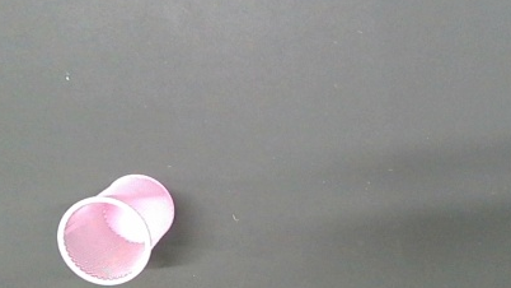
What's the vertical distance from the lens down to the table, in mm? 532 millimetres
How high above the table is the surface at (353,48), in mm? 0 millimetres
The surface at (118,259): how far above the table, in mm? 58 millimetres
